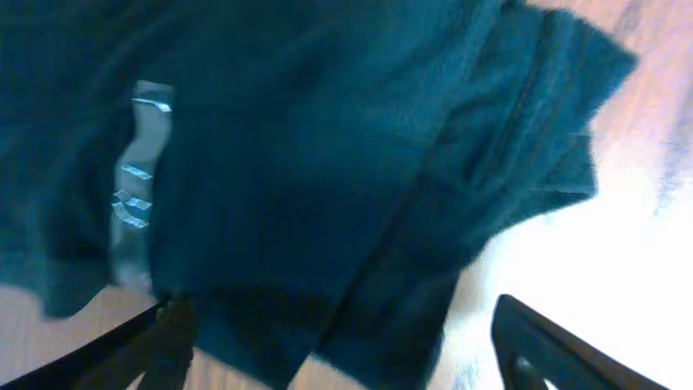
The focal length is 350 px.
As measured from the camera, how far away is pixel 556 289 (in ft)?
0.367

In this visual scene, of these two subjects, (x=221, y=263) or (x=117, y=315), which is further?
(x=117, y=315)

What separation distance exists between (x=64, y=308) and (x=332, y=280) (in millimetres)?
85

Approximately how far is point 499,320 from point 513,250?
0.100 feet

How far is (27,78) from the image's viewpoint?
0.107 meters

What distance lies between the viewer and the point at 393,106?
0.089 m

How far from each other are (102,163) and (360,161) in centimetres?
7.6

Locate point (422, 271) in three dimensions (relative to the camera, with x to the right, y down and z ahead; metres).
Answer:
(0.023, 0.022, 0.100)

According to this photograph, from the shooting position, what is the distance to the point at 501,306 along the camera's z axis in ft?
0.296

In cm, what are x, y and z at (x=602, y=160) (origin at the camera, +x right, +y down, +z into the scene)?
(7.8, -1.0, 10.5)

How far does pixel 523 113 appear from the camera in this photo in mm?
86

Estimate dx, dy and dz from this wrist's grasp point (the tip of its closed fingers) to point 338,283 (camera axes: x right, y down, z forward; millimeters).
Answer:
(-1, -10, 4)

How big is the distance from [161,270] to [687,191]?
0.156 metres

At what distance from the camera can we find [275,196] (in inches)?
3.78

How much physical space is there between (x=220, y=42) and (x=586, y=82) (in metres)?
0.092

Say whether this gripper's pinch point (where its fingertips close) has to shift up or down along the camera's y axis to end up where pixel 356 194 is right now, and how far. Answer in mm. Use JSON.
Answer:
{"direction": "up", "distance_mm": 35}

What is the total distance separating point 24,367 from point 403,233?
8.26 inches

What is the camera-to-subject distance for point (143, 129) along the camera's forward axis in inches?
3.93

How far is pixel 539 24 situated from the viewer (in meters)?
0.085

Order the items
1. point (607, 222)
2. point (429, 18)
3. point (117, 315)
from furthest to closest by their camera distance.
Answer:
1. point (117, 315)
2. point (607, 222)
3. point (429, 18)

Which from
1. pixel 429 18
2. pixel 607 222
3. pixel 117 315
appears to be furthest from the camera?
pixel 117 315

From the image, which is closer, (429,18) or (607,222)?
(429,18)

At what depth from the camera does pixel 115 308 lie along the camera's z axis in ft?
0.524

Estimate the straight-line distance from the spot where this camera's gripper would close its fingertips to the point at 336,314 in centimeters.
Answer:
0.8

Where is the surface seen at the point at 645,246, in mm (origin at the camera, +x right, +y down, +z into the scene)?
(91, 16, 105)

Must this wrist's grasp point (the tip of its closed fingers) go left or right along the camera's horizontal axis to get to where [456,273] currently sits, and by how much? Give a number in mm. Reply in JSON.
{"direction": "right", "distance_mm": 33}
